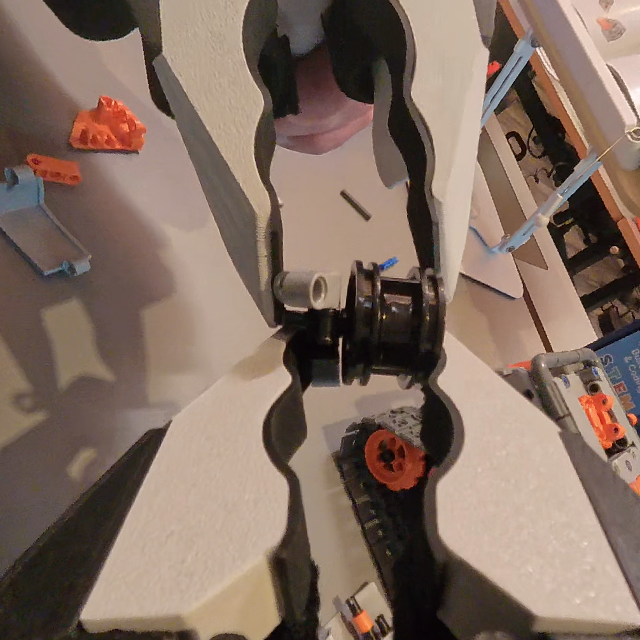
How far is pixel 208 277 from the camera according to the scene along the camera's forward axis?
0.292 meters

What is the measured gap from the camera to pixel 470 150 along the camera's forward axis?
0.428 ft

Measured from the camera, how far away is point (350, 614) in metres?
0.229

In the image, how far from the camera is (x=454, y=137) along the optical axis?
0.415ft

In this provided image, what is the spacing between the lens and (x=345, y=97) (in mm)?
193

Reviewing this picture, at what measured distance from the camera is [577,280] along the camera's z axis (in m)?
2.544

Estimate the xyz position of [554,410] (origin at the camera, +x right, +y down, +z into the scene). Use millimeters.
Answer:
(109, 43, 223)

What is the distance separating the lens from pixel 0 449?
0.190 m

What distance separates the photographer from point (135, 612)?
0.062 meters

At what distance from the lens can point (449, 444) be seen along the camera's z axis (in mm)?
94

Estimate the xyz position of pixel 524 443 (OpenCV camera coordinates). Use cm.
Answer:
(3.6, 2.2, 8.5)
